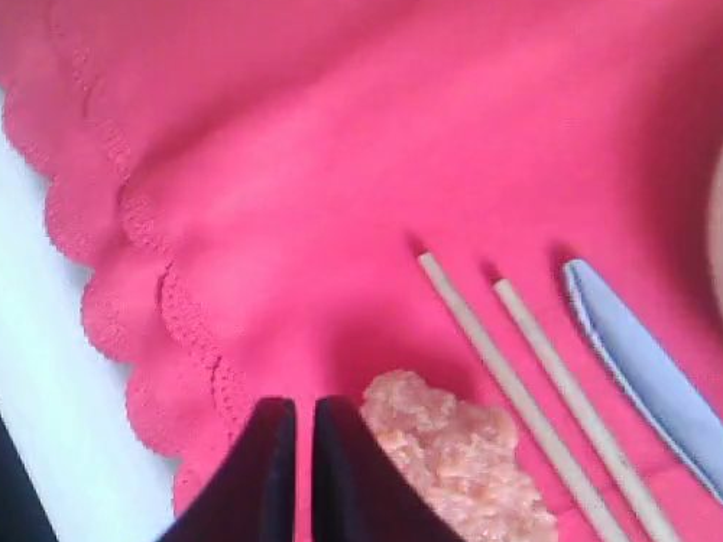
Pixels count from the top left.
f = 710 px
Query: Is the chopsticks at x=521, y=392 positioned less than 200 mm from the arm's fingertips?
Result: yes
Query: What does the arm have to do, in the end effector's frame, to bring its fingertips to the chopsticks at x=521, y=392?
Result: right: 68 mm, down: 44 mm and forward: 85 mm
